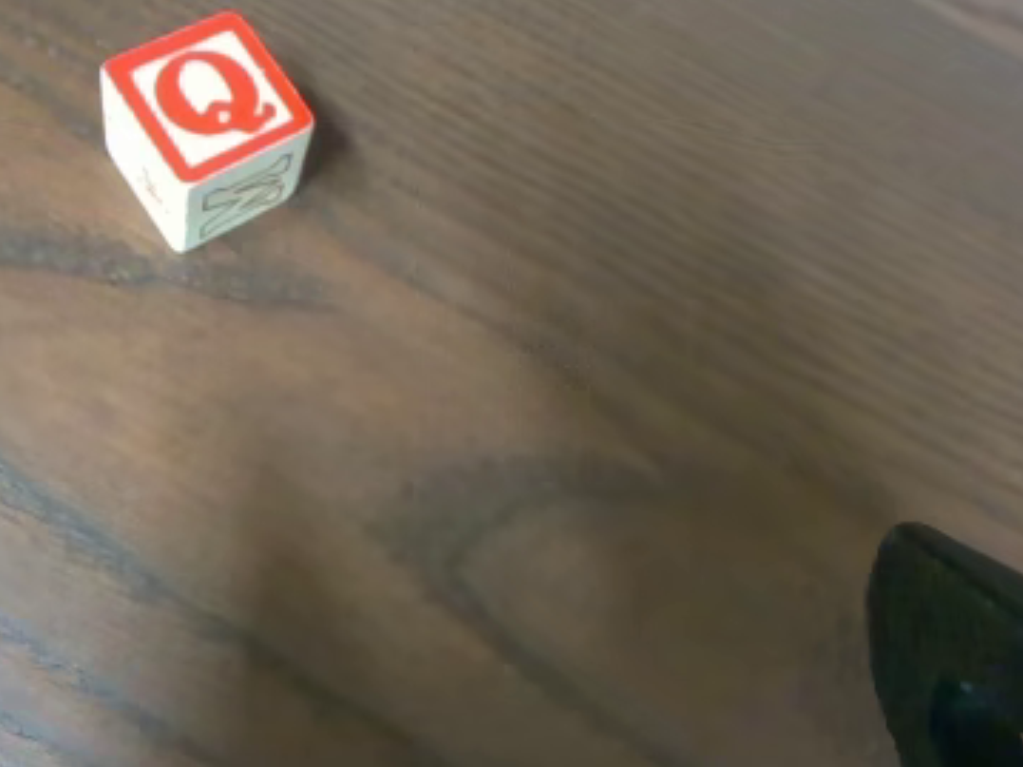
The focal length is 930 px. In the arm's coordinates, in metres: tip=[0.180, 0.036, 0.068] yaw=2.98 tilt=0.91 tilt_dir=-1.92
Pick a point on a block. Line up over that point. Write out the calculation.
Block: at (206, 118)
Spot straight below the gripper: (297, 649)
Offset right in the picture ≈ -0.027 m
Offset up in the picture ≈ 0.088 m
Picture right, in the arm's axes = (cos(yaw), sin(yaw)) = (cos(2.98), sin(2.98)) = (-0.987, 0.161)
Picture up, in the arm's axes = (-sin(yaw), cos(yaw)) = (-0.161, -0.987)
Move = offset right · picture right + offset up · picture up = -0.027 · (-0.987, 0.161) + 0.088 · (-0.161, -0.987) = (0.012, -0.091) m
Target = tip + move = (0.180, 0.036) + (0.012, -0.091) = (0.192, -0.055) m
Distance to move = √(0.012² + (-0.091)²) = 0.092 m
Lined up to begin with (within 0.02 m)? 0.092 ≥ 0.02, so no
